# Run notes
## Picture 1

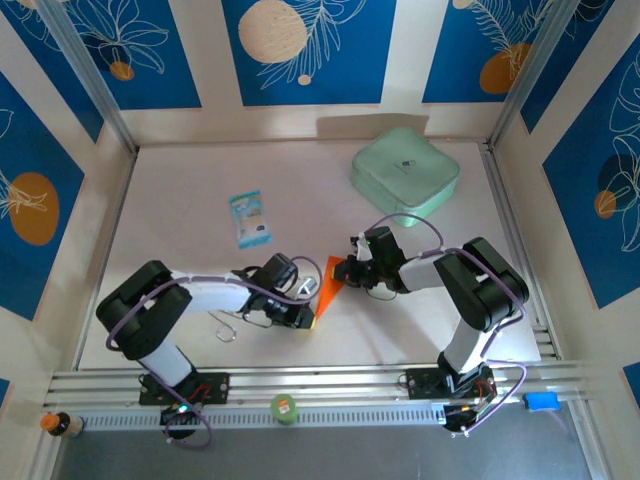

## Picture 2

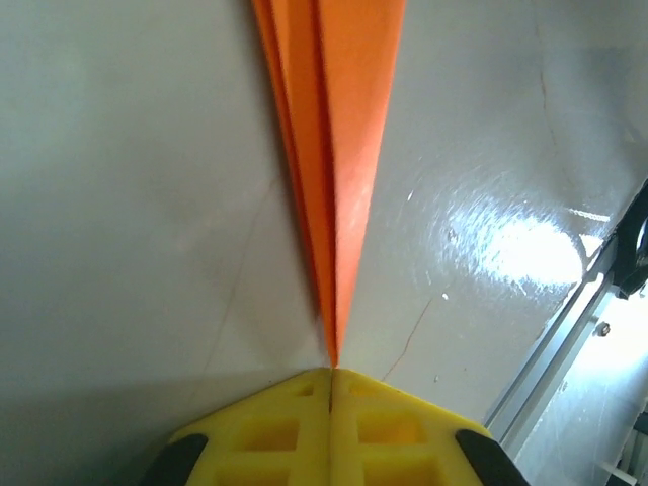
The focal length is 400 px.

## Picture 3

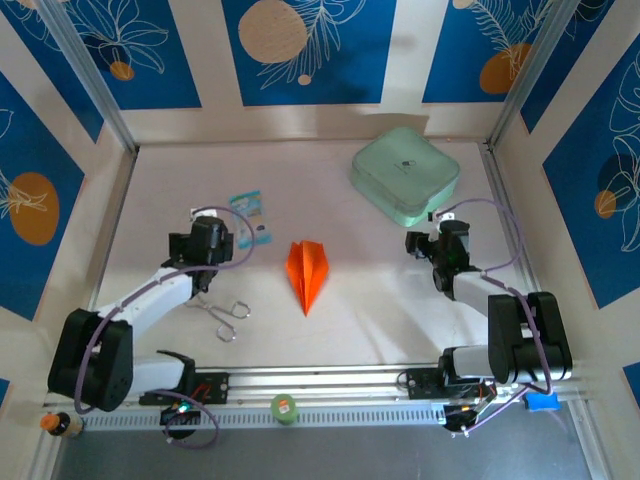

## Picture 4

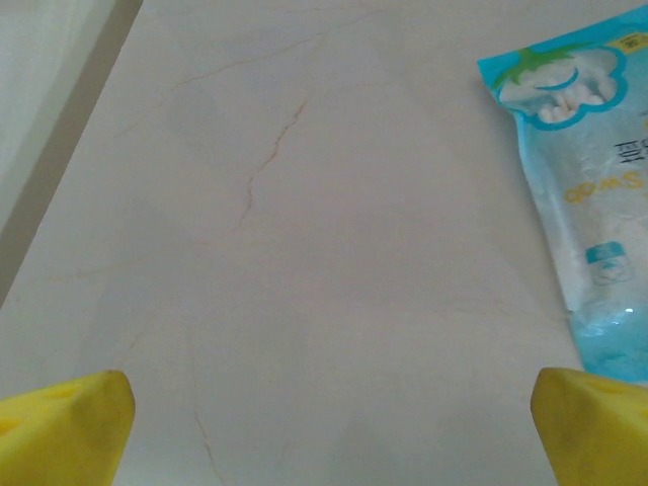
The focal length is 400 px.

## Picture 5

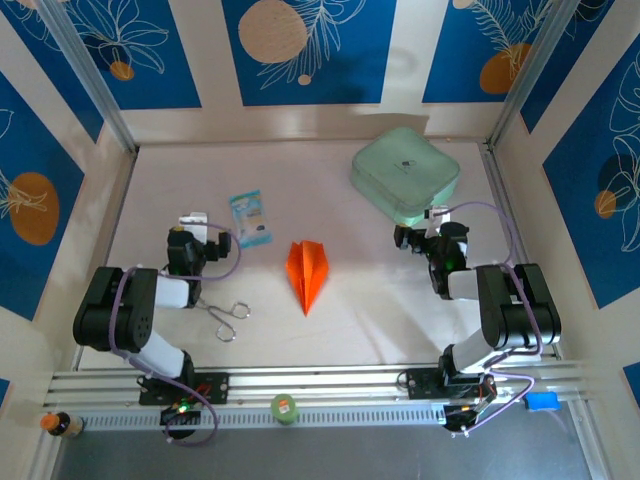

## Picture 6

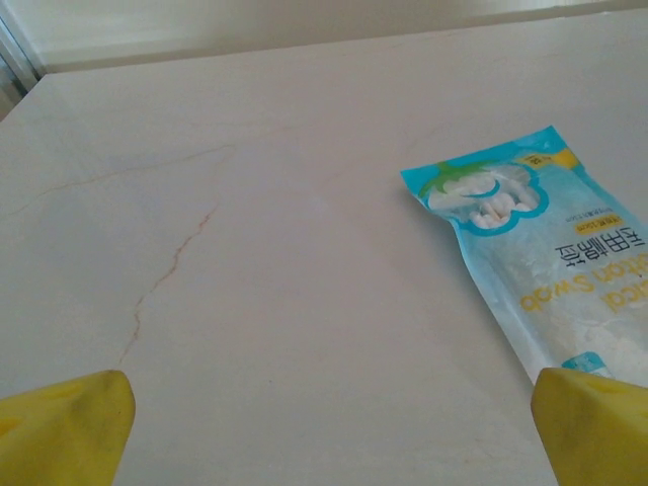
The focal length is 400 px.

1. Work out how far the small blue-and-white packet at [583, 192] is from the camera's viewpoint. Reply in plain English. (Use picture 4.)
It's about 179 millimetres away.
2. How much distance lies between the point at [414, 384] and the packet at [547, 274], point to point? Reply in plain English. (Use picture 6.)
Estimated: 73 millimetres.
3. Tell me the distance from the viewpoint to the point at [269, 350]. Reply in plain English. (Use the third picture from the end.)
Roughly 208 millimetres.
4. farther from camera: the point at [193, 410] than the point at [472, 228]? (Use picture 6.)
no
